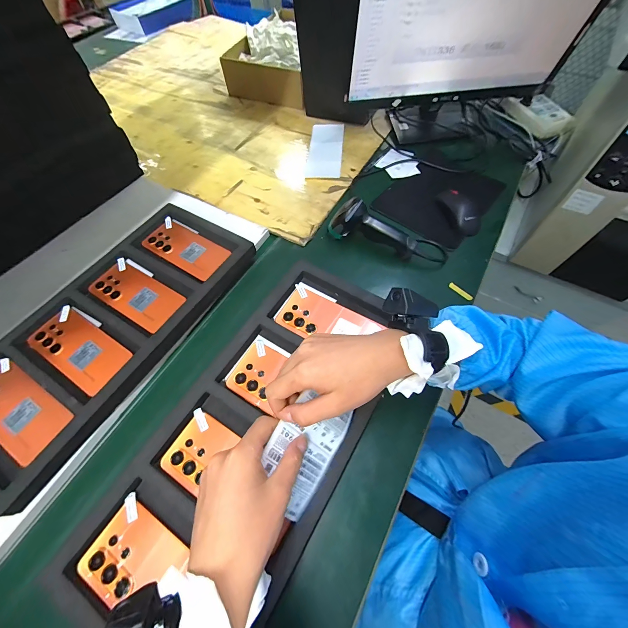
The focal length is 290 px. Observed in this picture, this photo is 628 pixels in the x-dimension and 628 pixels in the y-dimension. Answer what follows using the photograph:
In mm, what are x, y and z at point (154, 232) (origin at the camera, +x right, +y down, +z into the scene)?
(-308, -157, 554)

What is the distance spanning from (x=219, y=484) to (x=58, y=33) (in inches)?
28.09

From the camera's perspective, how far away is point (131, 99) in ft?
2.822

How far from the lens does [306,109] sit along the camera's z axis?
788 mm

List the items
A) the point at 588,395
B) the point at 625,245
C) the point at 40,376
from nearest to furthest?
1. the point at 588,395
2. the point at 40,376
3. the point at 625,245

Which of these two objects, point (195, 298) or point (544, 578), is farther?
point (195, 298)

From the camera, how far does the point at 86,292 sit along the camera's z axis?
0.486 meters

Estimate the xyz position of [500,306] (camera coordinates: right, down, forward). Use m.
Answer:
(0.575, -0.023, 0.885)

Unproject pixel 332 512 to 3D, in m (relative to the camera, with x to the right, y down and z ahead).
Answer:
(0.023, 0.252, 0.363)

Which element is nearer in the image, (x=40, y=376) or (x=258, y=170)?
(x=40, y=376)

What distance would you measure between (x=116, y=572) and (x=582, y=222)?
905 mm

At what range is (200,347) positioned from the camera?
480mm

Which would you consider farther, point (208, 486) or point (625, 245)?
point (625, 245)

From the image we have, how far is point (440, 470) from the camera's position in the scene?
1.488 ft

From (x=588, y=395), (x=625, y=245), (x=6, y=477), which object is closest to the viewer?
(x=588, y=395)

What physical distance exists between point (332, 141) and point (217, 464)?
2.489ft

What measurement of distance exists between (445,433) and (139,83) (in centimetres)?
132.7

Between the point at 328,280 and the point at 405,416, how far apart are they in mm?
235

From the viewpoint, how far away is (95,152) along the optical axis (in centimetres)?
57.9

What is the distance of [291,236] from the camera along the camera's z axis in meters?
0.578

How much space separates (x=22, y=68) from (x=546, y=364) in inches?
33.91

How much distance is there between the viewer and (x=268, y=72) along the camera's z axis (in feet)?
2.568

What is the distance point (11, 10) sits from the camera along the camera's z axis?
1.379ft
